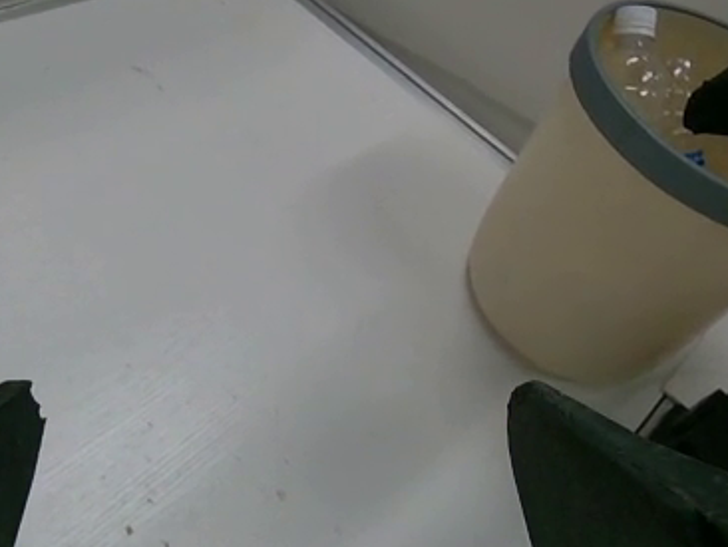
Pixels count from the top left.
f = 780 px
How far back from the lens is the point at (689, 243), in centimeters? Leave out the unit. 55.0
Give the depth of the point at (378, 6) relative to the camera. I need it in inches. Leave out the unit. 39.0
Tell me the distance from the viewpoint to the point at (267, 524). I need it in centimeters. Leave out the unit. 52.1
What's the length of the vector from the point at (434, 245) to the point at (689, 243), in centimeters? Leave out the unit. 26.0
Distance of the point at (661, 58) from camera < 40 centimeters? No.
